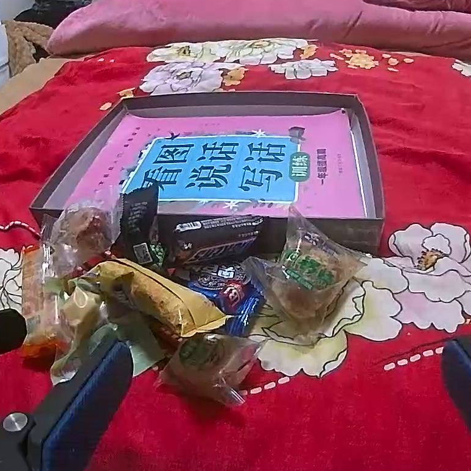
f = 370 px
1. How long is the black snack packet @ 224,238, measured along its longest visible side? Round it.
6 centimetres.
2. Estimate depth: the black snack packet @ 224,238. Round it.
24 centimetres.
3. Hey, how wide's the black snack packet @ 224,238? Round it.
3 centimetres.
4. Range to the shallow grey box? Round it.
27 centimetres.
